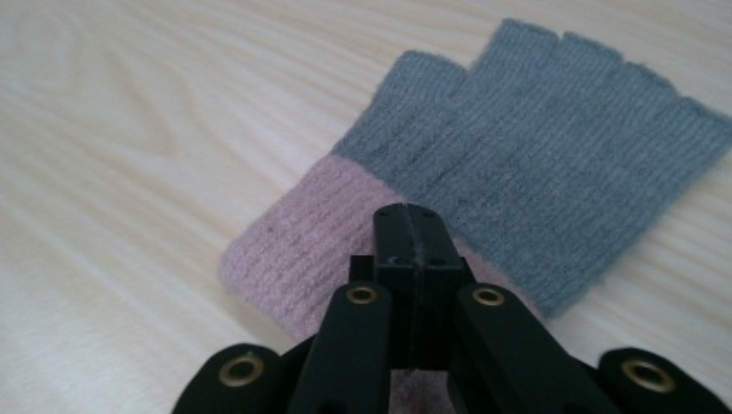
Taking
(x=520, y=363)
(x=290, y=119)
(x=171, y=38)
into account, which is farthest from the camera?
(x=171, y=38)

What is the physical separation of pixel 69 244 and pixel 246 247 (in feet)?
0.249

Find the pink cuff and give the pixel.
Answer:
(301, 250)

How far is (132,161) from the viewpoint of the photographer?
0.472 ft

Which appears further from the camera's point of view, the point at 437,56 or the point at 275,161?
the point at 437,56

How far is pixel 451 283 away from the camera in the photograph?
7.4cm

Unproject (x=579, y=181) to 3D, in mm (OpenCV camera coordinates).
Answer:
(68, -8, 119)

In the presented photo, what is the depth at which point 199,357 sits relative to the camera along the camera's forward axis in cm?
11.4

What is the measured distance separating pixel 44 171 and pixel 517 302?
17.1 cm

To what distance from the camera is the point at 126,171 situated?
142mm

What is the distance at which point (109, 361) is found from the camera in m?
0.113

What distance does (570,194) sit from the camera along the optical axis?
4.57 inches

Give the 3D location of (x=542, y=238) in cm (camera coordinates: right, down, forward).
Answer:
(5.1, 0.9, 10.8)

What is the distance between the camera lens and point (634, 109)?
0.138 meters

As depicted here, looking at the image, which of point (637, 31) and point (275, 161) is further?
point (637, 31)

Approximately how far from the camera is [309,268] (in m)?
0.097

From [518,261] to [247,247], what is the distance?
75 mm

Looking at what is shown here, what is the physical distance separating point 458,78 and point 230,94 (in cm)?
9.6
